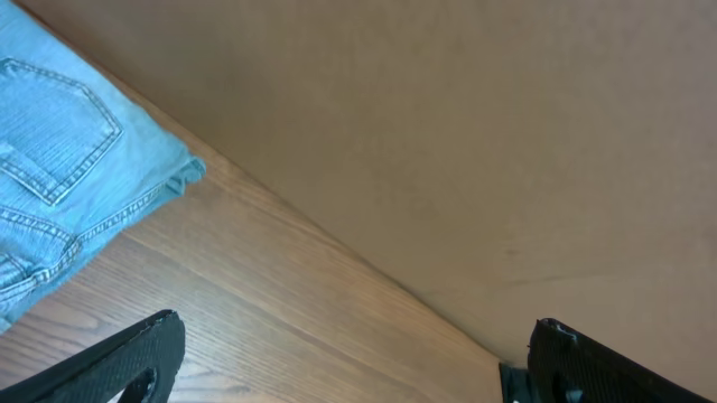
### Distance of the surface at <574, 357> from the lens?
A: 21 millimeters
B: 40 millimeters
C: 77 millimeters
C: 77 millimeters

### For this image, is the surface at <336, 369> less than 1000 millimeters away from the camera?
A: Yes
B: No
A: Yes

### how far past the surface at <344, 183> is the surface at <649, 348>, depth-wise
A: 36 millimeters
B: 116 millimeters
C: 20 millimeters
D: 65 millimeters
B: 116 millimeters

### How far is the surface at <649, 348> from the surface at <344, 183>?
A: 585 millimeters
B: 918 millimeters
A: 585 millimeters

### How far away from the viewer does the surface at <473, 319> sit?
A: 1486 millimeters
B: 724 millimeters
B: 724 millimeters

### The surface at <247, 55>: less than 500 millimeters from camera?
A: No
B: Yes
B: Yes

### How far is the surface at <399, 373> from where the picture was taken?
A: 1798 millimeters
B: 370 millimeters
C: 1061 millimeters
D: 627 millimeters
D: 627 millimeters

